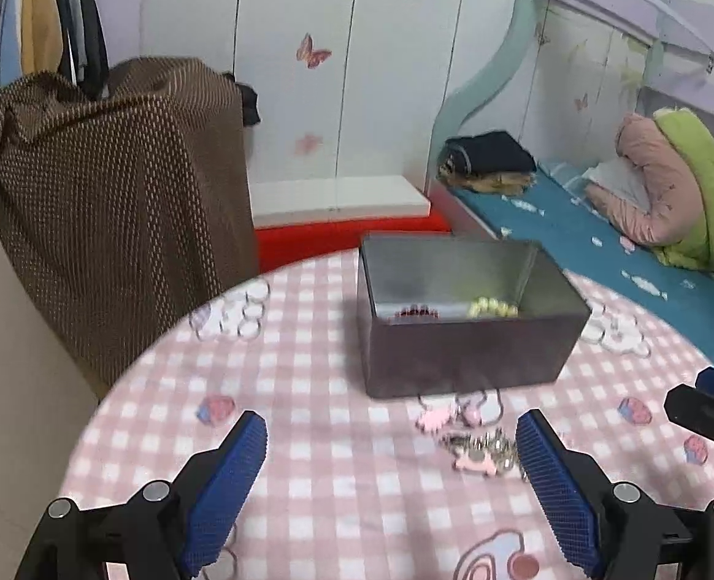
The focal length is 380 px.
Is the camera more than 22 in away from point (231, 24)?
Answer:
Yes
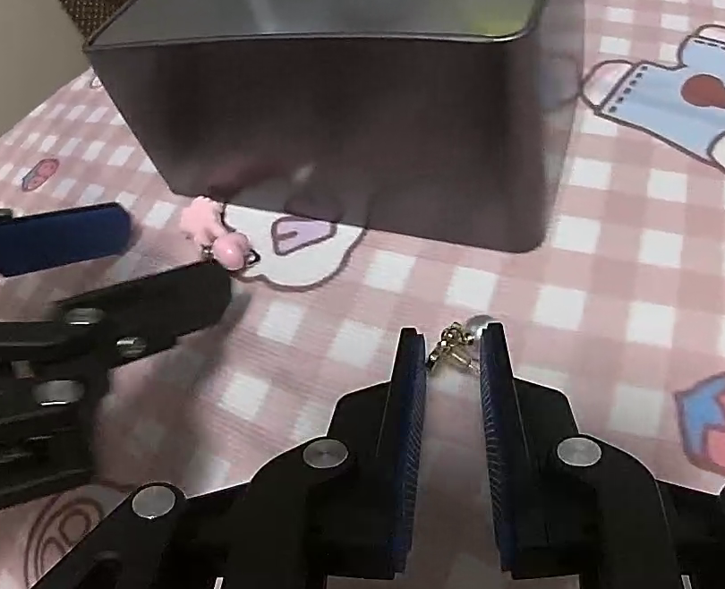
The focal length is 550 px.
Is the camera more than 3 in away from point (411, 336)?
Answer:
Yes
